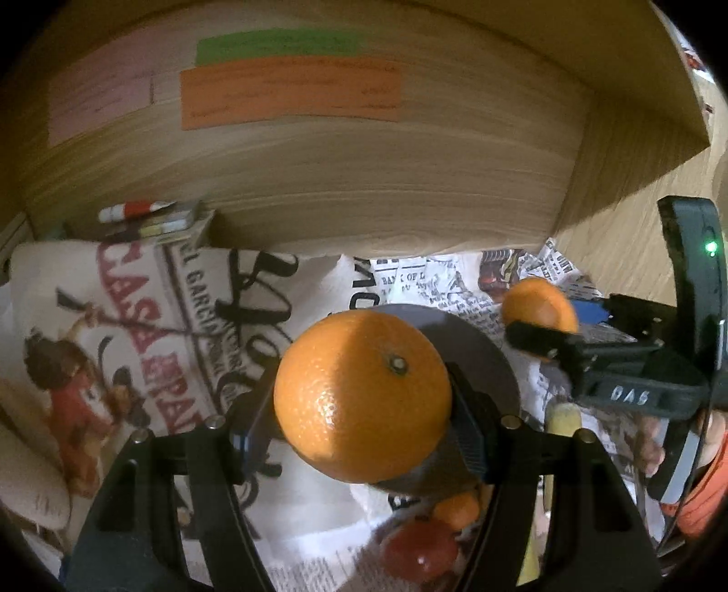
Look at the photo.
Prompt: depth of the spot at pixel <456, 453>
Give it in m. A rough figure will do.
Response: About 0.18 m from the camera.

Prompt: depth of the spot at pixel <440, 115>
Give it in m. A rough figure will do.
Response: About 0.24 m from the camera.

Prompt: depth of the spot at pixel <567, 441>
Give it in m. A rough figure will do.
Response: About 0.06 m from the camera.

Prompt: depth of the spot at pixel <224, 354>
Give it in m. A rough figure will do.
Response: About 0.21 m from the camera.

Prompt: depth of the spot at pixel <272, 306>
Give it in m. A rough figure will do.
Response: About 0.24 m from the camera.

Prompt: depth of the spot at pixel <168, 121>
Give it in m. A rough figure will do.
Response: About 0.17 m from the camera.

